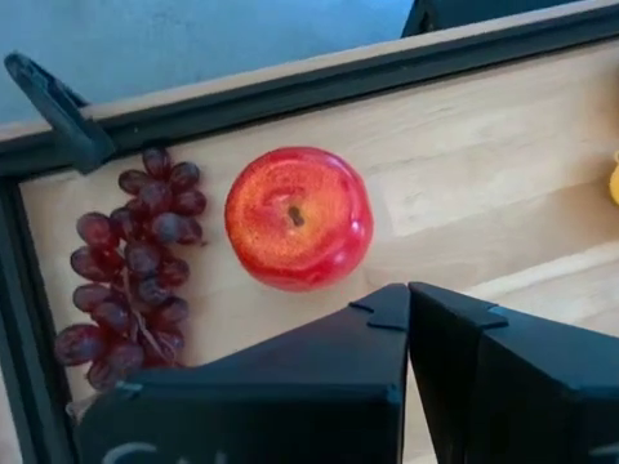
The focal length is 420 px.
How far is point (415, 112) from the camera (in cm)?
29.7
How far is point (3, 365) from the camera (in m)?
0.226
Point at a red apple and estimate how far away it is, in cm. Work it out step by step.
Location: (297, 214)
Edges: (280, 148), (315, 288)
Span in the image = √((315 - 280)² + (288 - 148)²) = 144 px
Real span ≈ 7.5 cm
Depth = focal length · real span / span in the image = 420 · 7.5 / 144 = 21.9 cm
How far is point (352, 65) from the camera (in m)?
0.269
